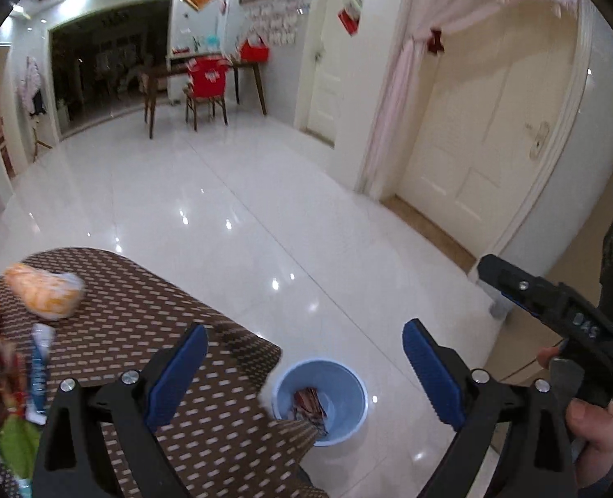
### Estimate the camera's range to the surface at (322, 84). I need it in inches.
83.1 in

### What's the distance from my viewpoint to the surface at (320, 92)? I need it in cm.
218.6 cm

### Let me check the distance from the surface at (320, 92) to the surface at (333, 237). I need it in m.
1.703 m

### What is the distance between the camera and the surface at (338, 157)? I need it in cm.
171.3 cm

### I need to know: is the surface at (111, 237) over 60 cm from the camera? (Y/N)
Y

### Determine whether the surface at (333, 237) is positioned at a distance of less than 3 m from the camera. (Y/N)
Y

